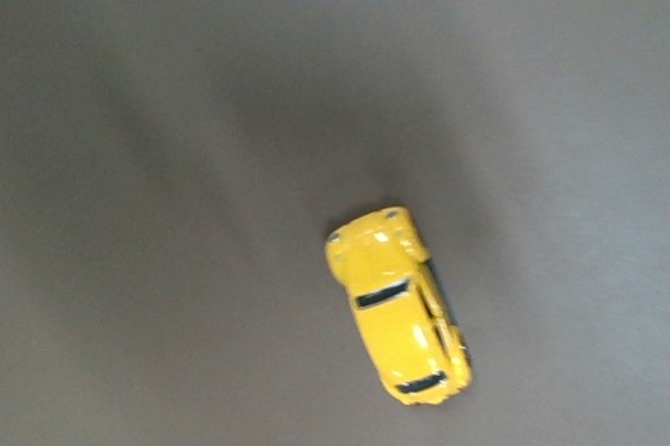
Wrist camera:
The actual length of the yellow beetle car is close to 10.1 cm.
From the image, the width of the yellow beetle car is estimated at 4.7 cm.
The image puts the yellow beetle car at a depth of 28.1 cm.
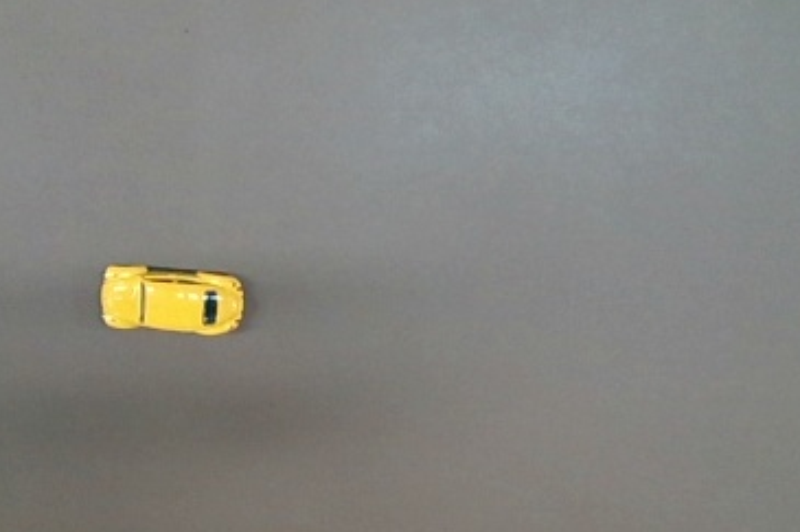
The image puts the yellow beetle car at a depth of 61.3 cm.
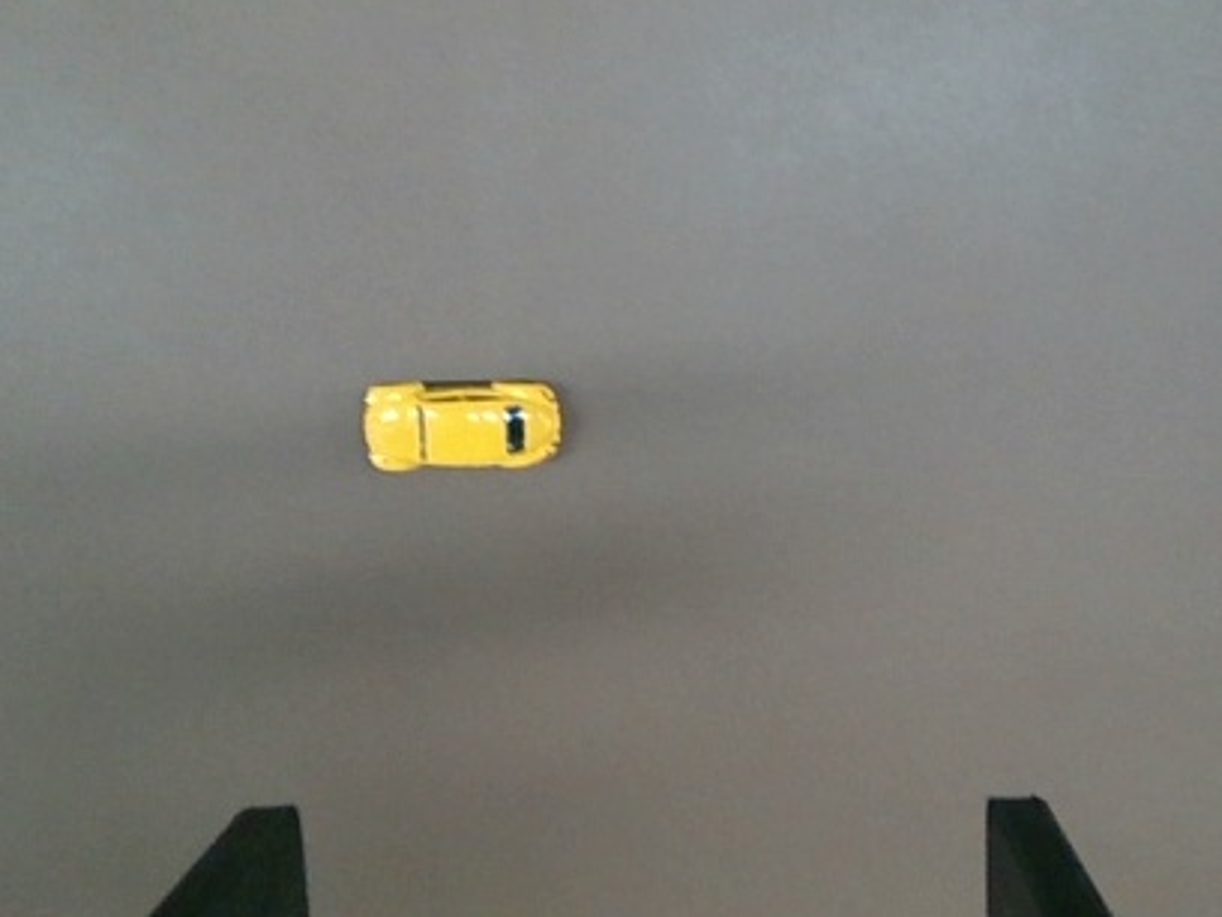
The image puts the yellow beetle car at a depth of 61.0 cm.
